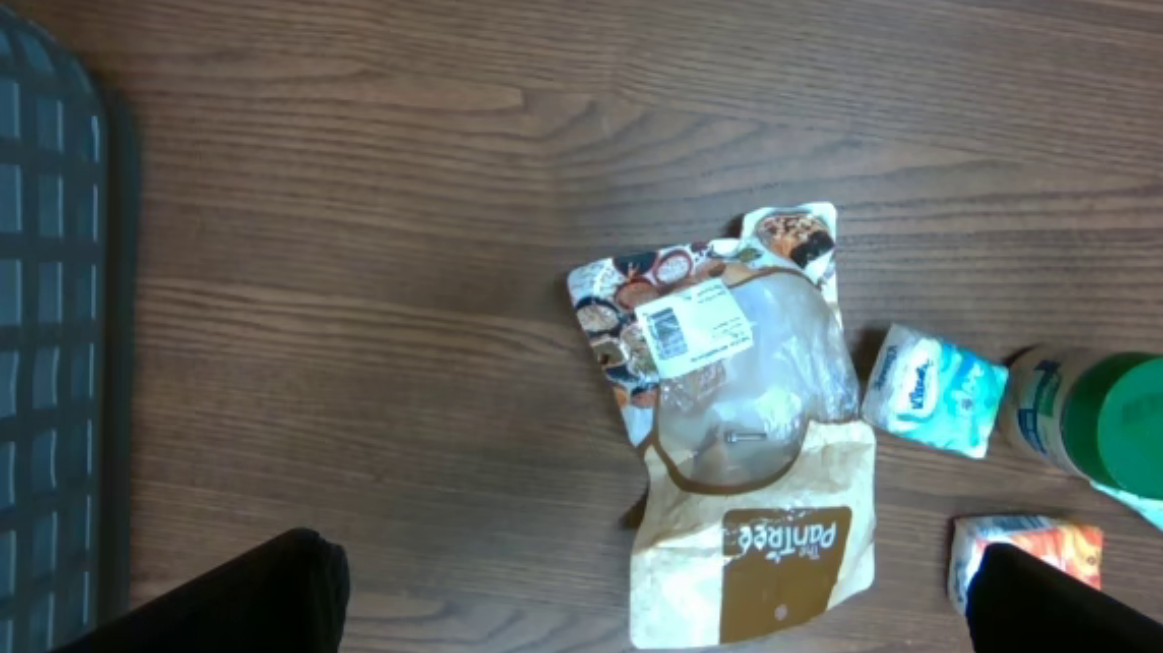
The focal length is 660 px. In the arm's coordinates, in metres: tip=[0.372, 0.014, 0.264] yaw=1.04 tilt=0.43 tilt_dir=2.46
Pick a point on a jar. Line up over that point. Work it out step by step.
Jar: pixel (1123, 416)
Going straight down, the gripper lands at: (620, 389)
Error right in the picture ≈ 0.225 m
Error up in the picture ≈ -0.007 m
Picture right, in the arm's axes = (cos(yaw), sin(yaw)) = (cos(1.04), sin(1.04)) = (0.506, 0.862)
Picture up, in the arm's axes = (-sin(yaw), cos(yaw)) = (-0.862, 0.506)
Move = error right * picture right + error up * picture up = 0.225 * (0.506, 0.862) + (-0.007) * (-0.862, 0.506) = (0.120, 0.190) m
Target = tip + move = (0.372, 0.014) + (0.120, 0.190) = (0.492, 0.204) m
Distance to move = sqrt(0.120^2 + 0.190^2) = 0.225 m
Lined up before the move (within 0.02 m)? 0.225 >= 0.02, so no
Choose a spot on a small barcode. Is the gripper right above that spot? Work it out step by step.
Small barcode: pixel (671, 344)
Going straight down, the gripper lands at: (620, 389)
Error right in the picture ≈ 0.024 m
Error up in the picture ≈ 0.022 m
Picture right, in the arm's axes = (cos(yaw), sin(yaw)) = (cos(1.04), sin(1.04)) = (0.506, 0.862)
Picture up, in the arm's axes = (-sin(yaw), cos(yaw)) = (-0.862, 0.506)
Move = error right * picture right + error up * picture up = 0.024 * (0.506, 0.862) + 0.022 * (-0.862, 0.506) = (-0.007, 0.032) m
Target = tip + move = (0.372, 0.014) + (-0.007, 0.032) = (0.365, 0.046) m
Distance to move = sqrt((-0.007)^2 + 0.032^2) = 0.033 m
Lined up (within 0.02 m)? 0.033 >= 0.02, so no
